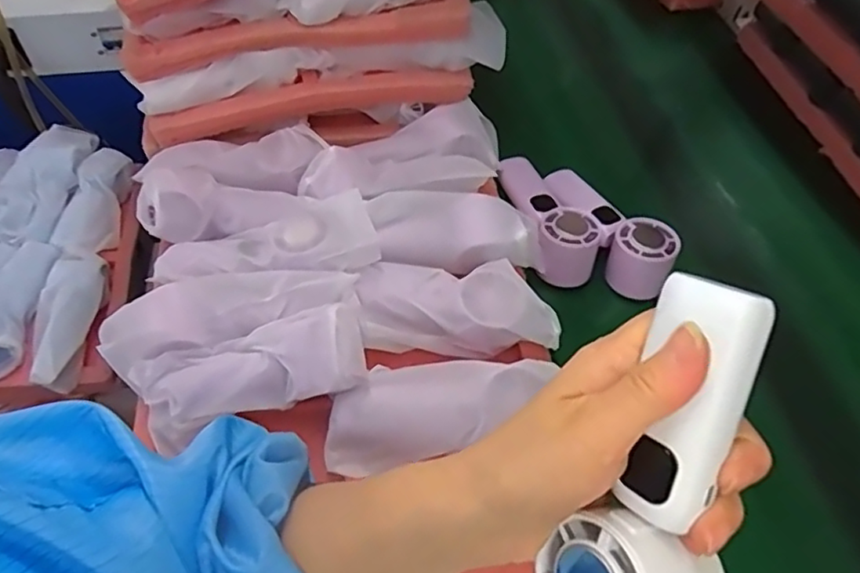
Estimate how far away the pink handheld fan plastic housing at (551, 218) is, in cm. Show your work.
Edges: (499, 179), (595, 261)
Physical size: about 12.3 cm
Apparent size = sqrt((595 - 499)^2 + (261 - 179)^2) = 126 px
Focal length: about 590 px
Distance from the camera = focal length * physical size / apparent size = 590 * 12.3 / 126 = 57.6 cm
